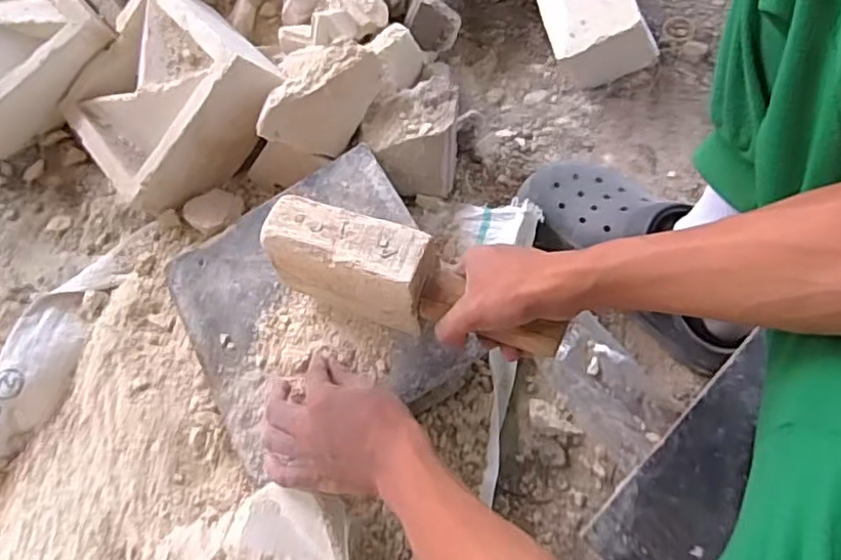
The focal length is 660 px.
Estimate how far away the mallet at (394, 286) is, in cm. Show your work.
Edge pixels: (259, 242), (566, 326)
Real size ≈ 26.0 cm
Size in the image = √((566 - 259)² + (326 - 242)²) = 318 px
Distance from the camera = focal length × real size / size in the image = 660 × 26.0 / 318 = 54.0 cm
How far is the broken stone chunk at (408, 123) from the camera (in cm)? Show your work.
Edge pixels: (435, 63), (434, 198)
Real size ≈ 14.9 cm
Size in the image = √((435 - 434)² + (198 - 63)²) = 135 px
Distance from the camera = focal length × real size / size in the image = 660 × 14.9 / 135 = 72.8 cm
